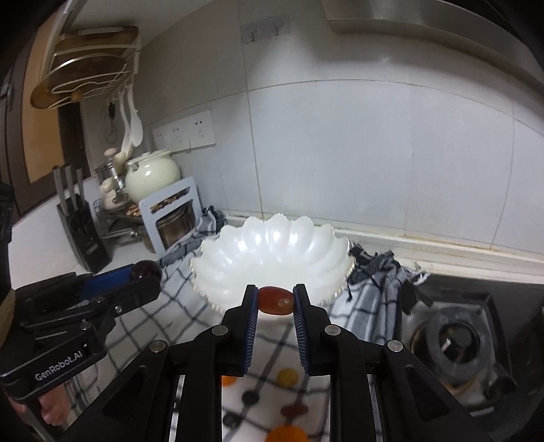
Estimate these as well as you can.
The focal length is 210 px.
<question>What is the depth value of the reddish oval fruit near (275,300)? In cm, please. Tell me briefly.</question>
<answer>The camera is separated from the reddish oval fruit near (275,300) by 12.5 cm.</answer>
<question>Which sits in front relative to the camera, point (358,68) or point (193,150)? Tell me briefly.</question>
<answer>Comparing point (358,68) and point (193,150), the smaller distance from the camera belongs to point (358,68).</answer>
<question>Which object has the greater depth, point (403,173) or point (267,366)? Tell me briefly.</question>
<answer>Between point (403,173) and point (267,366), the greater distance from the camera belongs to point (403,173).</answer>
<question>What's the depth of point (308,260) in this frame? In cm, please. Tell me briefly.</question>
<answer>Point (308,260) appears at a camera distance of 42.2 cm.</answer>
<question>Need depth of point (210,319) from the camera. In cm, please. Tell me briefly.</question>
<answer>In camera coordinates, point (210,319) has a depth of 31.9 cm.</answer>
